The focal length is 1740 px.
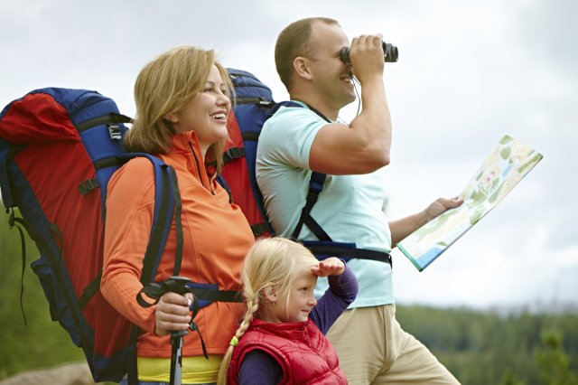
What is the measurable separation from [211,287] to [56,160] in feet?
2.66

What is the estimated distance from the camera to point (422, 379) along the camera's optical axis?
6422 mm

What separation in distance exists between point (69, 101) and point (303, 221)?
38.2 inches

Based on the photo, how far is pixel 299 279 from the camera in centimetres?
517

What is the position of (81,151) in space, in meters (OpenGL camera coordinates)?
(-0.65, 0.13, -5.41)

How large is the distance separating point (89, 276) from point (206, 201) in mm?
443

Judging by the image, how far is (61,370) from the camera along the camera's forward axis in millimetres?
17562

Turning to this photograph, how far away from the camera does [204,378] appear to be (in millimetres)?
4926

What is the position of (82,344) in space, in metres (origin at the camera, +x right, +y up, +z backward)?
(-0.63, -0.47, -5.33)

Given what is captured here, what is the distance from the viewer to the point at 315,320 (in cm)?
545

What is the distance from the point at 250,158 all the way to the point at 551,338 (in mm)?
23752

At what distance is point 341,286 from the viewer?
5352 millimetres

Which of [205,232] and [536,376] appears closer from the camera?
[205,232]

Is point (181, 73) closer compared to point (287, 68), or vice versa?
point (181, 73)

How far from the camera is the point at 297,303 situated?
5.12 meters

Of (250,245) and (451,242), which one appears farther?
(451,242)

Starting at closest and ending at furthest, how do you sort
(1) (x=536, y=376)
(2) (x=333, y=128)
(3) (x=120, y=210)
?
(3) (x=120, y=210) → (2) (x=333, y=128) → (1) (x=536, y=376)

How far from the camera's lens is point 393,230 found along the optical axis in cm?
731

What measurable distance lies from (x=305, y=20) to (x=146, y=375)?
95.0 inches

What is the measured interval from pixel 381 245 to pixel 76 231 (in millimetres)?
1192

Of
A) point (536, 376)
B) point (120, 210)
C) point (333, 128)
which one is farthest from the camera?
point (536, 376)

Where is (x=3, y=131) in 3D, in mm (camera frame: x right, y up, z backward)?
(-893, 190, -5422)

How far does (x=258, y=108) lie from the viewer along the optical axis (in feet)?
21.4
